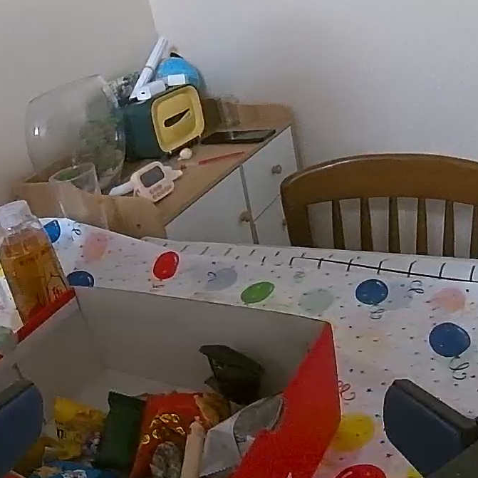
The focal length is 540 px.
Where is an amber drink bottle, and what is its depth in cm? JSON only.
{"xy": [28, 268], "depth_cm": 57.4}
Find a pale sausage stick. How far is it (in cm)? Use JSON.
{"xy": [189, 471], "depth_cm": 34.3}
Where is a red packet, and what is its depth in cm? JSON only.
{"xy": [167, 424], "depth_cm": 39.4}
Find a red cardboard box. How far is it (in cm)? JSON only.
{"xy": [291, 424], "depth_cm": 34.6}
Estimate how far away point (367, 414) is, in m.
0.44
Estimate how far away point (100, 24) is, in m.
1.17
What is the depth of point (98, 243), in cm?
78.0
